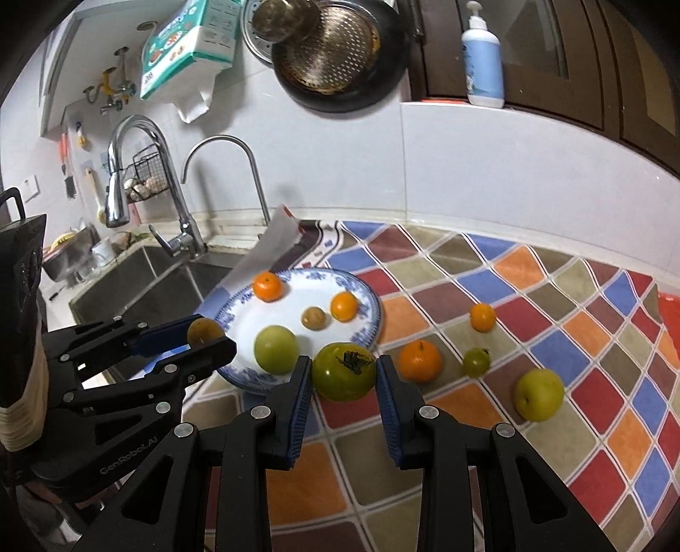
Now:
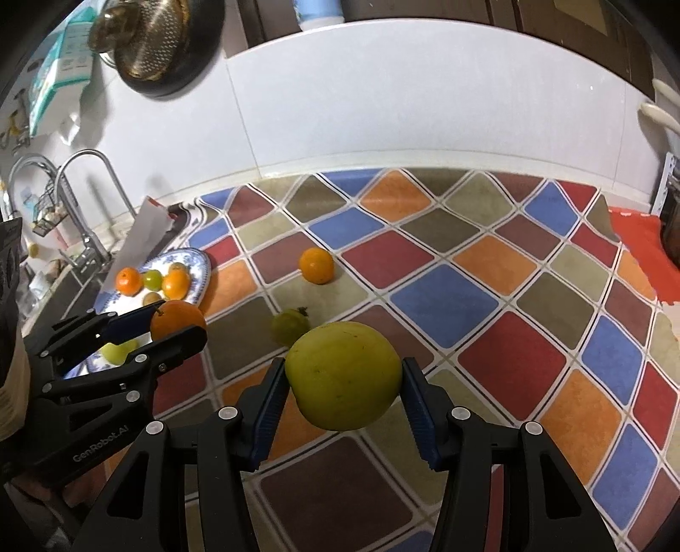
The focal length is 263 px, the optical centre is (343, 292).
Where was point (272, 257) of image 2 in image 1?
[433, 300]
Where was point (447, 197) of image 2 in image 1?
[556, 275]
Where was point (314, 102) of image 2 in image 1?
[473, 171]
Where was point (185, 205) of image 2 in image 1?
[322, 224]
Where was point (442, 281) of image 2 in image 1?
[558, 342]
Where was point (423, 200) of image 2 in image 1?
[539, 274]
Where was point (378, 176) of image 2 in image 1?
[512, 248]
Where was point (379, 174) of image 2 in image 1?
[513, 247]
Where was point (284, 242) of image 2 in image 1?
[440, 288]
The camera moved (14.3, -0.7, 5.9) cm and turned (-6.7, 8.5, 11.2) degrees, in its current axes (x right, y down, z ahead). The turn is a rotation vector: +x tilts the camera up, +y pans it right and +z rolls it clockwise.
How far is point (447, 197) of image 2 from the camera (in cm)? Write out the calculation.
Match in image 1: (556, 275)
Lens distortion: too large to triangulate
Estimated depth ≈ 29.4 cm
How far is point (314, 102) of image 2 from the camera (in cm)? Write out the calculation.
Match in image 1: (473, 171)
Lens distortion: too large to triangulate
Estimated depth ≈ 27.2 cm
